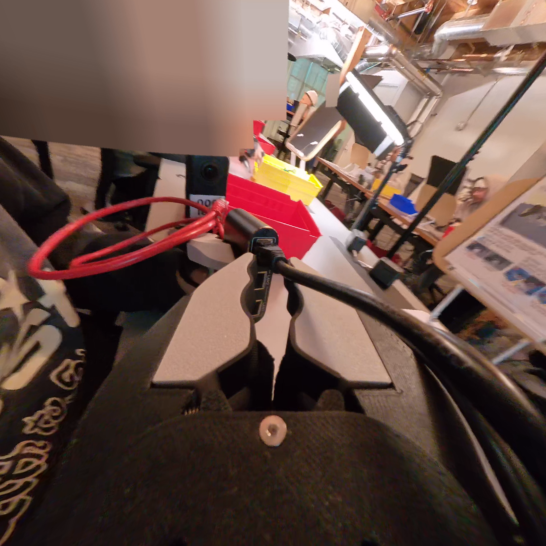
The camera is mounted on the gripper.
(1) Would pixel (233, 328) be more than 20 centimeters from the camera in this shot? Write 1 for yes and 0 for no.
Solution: 0
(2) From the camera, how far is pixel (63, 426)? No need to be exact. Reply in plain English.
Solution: Maybe 21 centimeters.
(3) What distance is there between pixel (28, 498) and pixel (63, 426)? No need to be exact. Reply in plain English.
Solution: approx 5 centimeters
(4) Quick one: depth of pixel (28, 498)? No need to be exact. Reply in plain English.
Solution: 16 centimeters or so.
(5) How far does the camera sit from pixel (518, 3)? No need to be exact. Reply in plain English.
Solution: It's 248 centimeters away.
